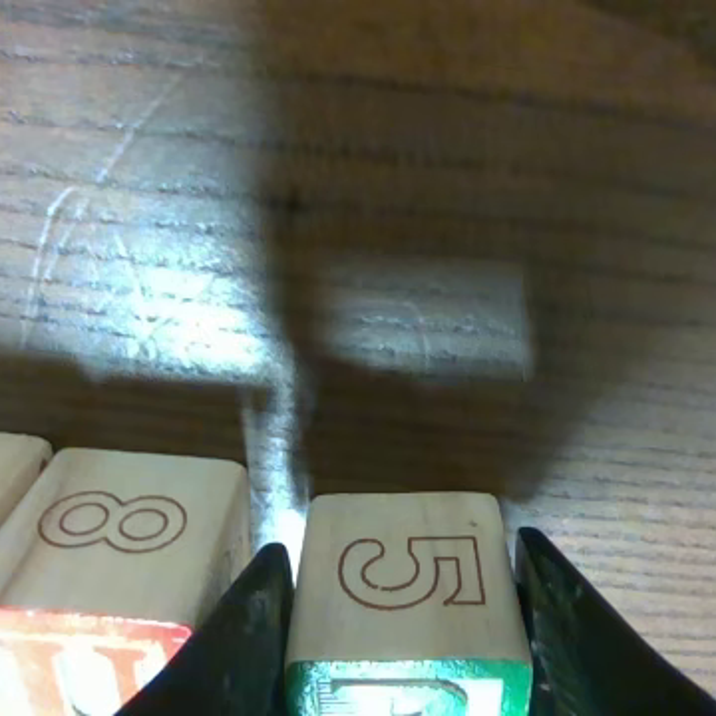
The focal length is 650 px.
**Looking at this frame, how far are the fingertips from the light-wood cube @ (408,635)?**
Approx. 0.7 inches.

